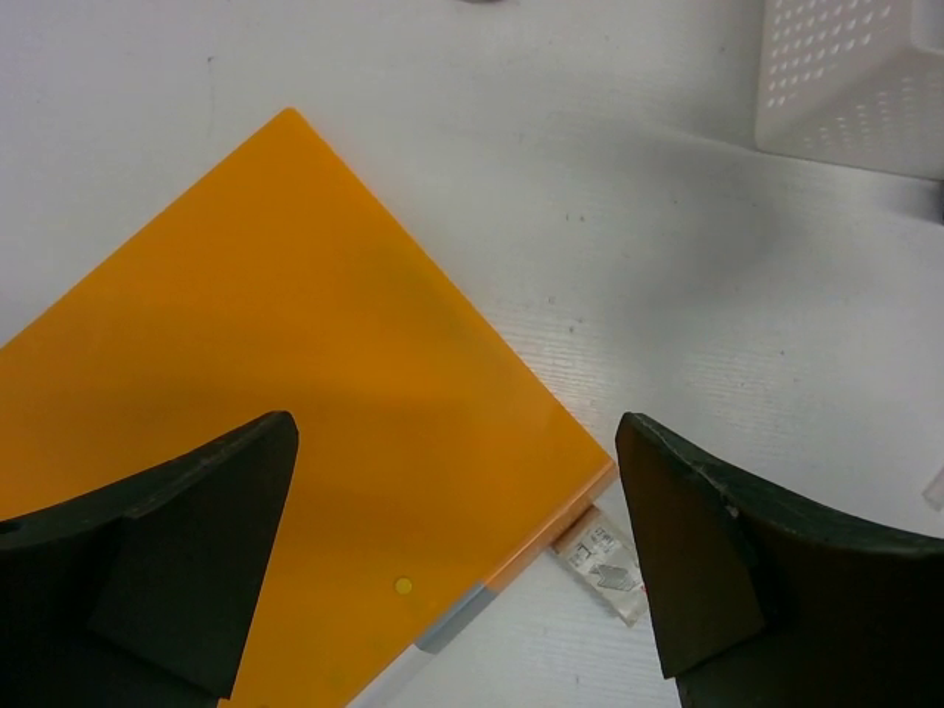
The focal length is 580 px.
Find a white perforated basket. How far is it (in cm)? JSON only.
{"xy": [850, 95], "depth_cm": 24.9}
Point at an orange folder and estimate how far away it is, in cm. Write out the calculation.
Location: (273, 294)
Edges: (102, 264), (440, 638)
Size in pixels = √((440 − 102)² + (638 − 264)²) = 504 px
True size ≈ 23.7 cm
Distance from the camera = focal length × true size ÷ size in pixels = 580 × 23.7 ÷ 504 = 27.3 cm
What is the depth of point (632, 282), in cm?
30.2
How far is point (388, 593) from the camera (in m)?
0.268
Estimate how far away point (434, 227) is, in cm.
29.2
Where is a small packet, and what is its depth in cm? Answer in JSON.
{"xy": [595, 549], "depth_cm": 27.9}
